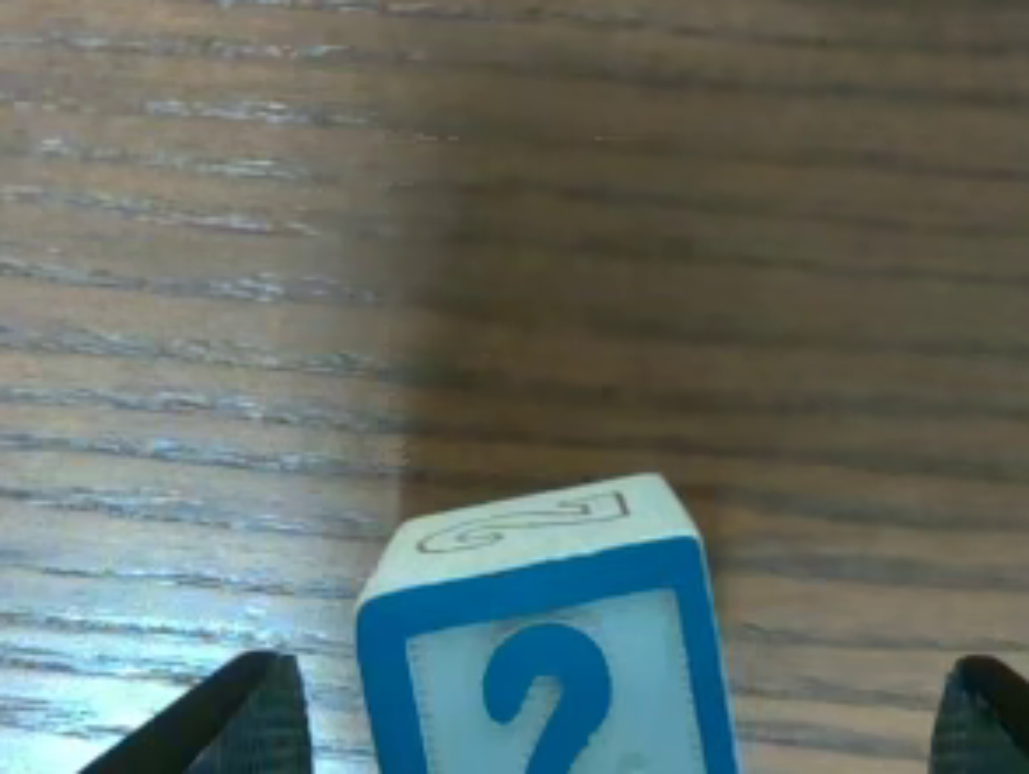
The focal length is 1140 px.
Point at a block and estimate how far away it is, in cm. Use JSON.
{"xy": [544, 667], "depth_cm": 8.8}
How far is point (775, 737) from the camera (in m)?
0.12
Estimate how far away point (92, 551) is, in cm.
12.0
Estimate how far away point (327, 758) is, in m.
0.12
